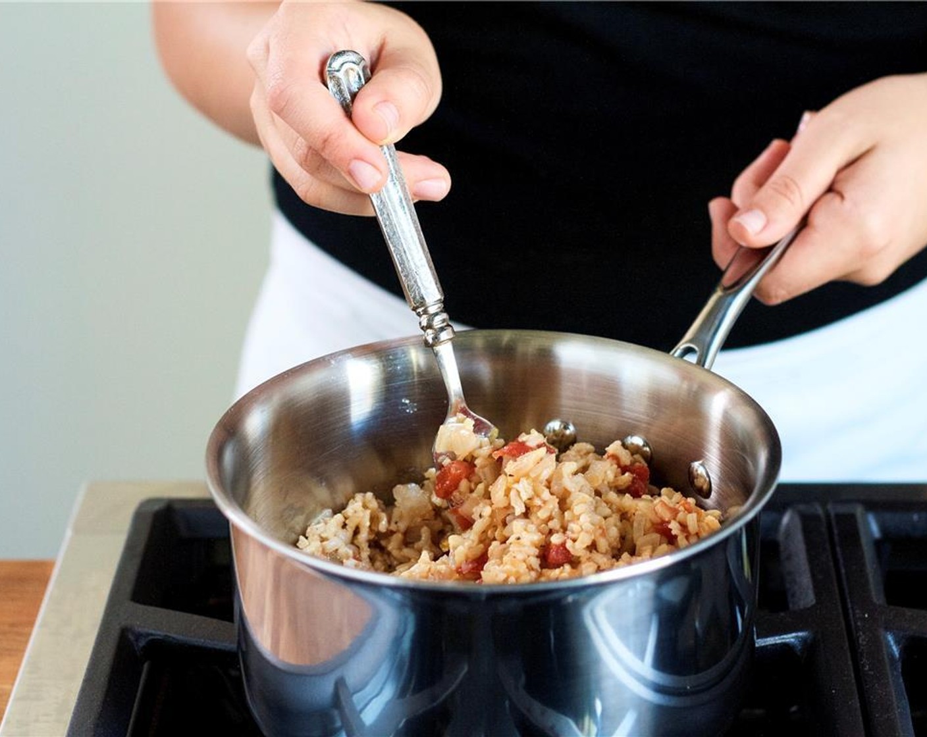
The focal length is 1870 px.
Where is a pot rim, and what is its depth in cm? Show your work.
Pixel: (479, 589)
Edge pixels: (211, 487), (767, 497)
Span in the image = sqrt((767 - 211)^2 + (497 - 487)^2) = 556 px
Actual span ≈ 16.6 cm
Distance = focal length * actual span / span in the image = 1870 * 16.6 / 556 = 55.8 cm
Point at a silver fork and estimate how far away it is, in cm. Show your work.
Pixel: (409, 249)
Edge pixels: (340, 51), (481, 435)
Span in the image = sqrt((481 - 340)^2 + (435 - 51)^2) = 409 px
Actual span ≈ 14.9 cm
Distance = focal length * actual span / span in the image = 1870 * 14.9 / 409 = 68.1 cm
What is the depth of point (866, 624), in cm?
67.4
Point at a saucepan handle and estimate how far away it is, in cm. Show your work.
Pixel: (729, 301)
Edge pixels: (686, 358), (799, 224)
Span in the image = sqrt((799 - 686)^2 + (358 - 224)^2) = 175 px
Actual span ≈ 7.0 cm
Distance = focal length * actual span / span in the image = 1870 * 7.0 / 175 = 74.8 cm
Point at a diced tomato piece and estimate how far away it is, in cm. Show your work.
Pixel: (518, 449)
Edge pixels: (492, 451), (556, 448)
Span in the image = sqrt((556 - 492)^2 + (451 - 448)^2) = 64 px
Actual span ≈ 2.2 cm
Distance = focal length * actual span / span in the image = 1870 * 2.2 / 64 = 64.3 cm
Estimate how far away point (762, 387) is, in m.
0.939
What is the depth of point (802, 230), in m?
0.793
